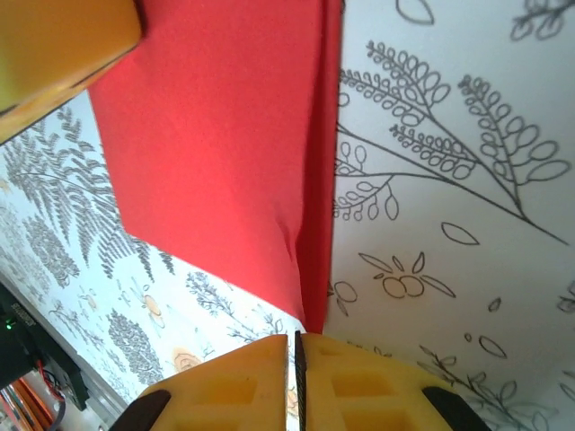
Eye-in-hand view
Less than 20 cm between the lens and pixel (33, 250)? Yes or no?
No

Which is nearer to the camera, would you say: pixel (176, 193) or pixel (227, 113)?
pixel (227, 113)

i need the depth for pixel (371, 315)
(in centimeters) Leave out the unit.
8.0

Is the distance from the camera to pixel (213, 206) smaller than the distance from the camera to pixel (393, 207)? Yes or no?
No

